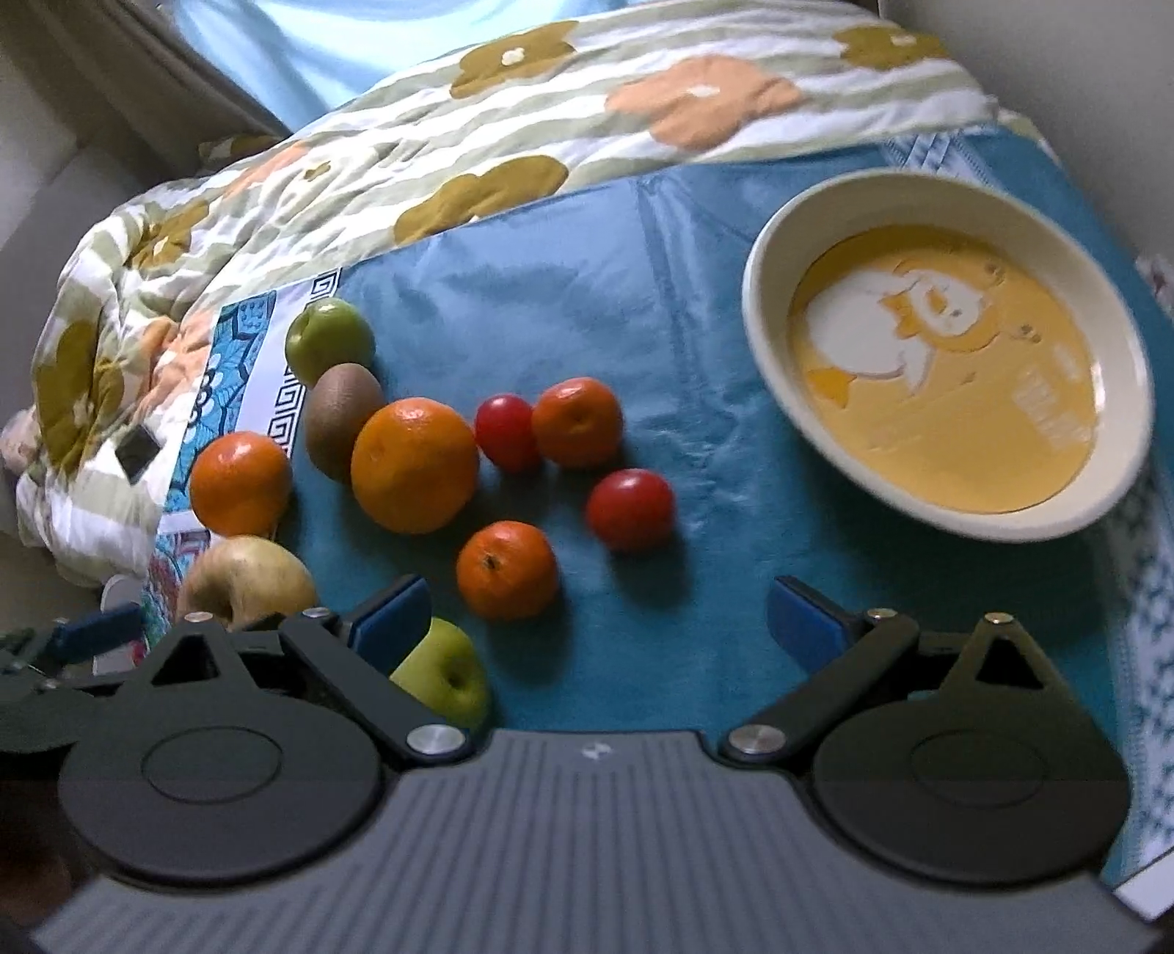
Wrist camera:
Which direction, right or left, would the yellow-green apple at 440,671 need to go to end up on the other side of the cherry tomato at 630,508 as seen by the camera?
right
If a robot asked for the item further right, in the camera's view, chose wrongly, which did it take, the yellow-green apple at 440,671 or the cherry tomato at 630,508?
the yellow-green apple
